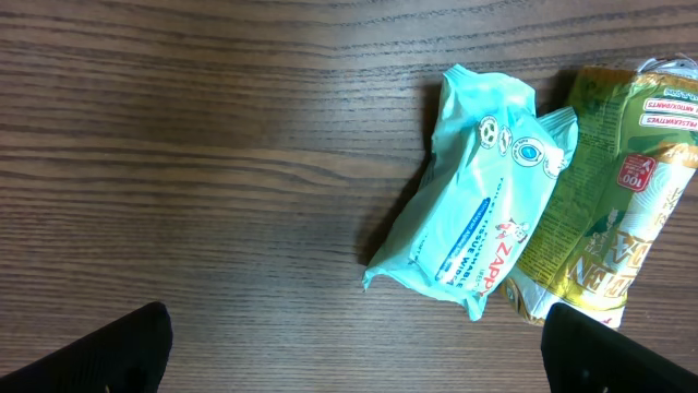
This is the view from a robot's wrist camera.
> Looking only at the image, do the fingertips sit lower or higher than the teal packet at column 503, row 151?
lower
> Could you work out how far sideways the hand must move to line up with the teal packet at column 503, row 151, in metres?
0.070 m right
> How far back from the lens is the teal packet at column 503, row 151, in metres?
0.160 m
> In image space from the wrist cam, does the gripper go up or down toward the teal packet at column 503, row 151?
up
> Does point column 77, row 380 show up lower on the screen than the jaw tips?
yes
